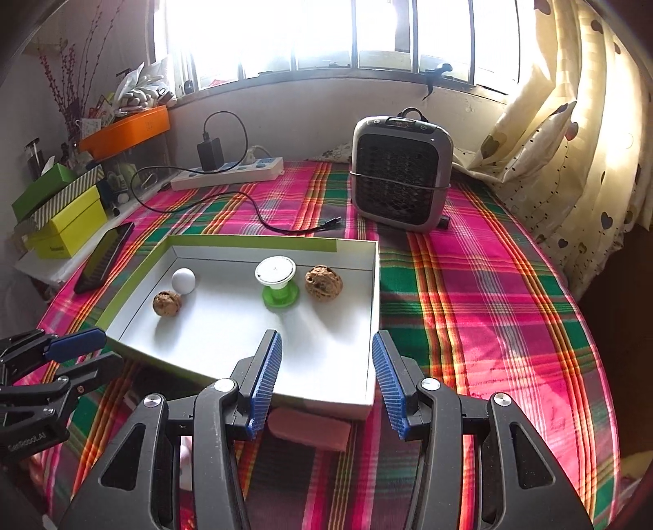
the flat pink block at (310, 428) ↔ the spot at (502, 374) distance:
15.2 cm.
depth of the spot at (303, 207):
35.1 cm.
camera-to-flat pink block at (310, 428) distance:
12.1 cm.
